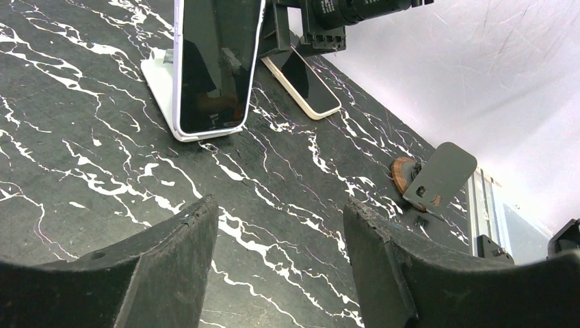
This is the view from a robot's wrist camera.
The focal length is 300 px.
(1) which one closer to camera, pixel [93, 52] or pixel [502, 227]? Reply in plain English.
Solution: Between pixel [93, 52] and pixel [502, 227], the one more in the foreground is pixel [93, 52].
(2) Going by depth from the camera, is pixel [254, 60] the nearer one relative to pixel [177, 279]? Write 1 for yes and 0 for no.
Solution: 0
(3) distance pixel [182, 65] and pixel [424, 196]
Report lengths in millimetres. Reply in plain English.
Solution: The estimated distance from pixel [424, 196] to pixel [182, 65] is 357 mm.
(4) How much distance separates the camera from pixel [483, 132] in millimetres? Reply in plain English.
Solution: The depth at pixel [483, 132] is 552 mm.
(5) Report the depth value at pixel [424, 196]. Report lengths in millimetres. Reply in plain English.
Solution: As far as I can tell, pixel [424, 196] is 418 mm from the camera.
(6) Is pixel [182, 65] out past 300 mm from the camera? Write 1 for yes and 0 for no.
Solution: 0
